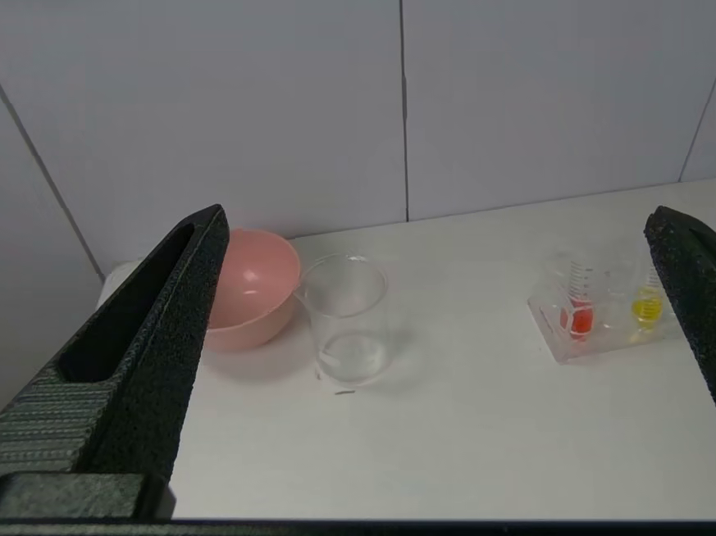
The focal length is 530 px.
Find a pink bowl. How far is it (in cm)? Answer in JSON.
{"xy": [256, 272], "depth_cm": 59.3}
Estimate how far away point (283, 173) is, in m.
0.632
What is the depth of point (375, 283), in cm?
51.9
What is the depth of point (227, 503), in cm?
43.5
